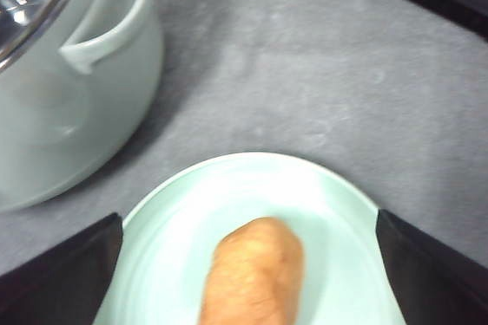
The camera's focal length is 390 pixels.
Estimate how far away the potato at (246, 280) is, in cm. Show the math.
Physical size ~ 5.3 cm
Edges: (208, 273), (300, 290)
Apparent size = sqrt((300 - 208)**2 + (290 - 273)**2) = 94 px
Distance = focal length * physical size / apparent size = 390 * 5.3 / 94 = 22.0 cm
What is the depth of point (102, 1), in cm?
23.6
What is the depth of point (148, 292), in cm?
26.3
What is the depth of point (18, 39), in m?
0.203
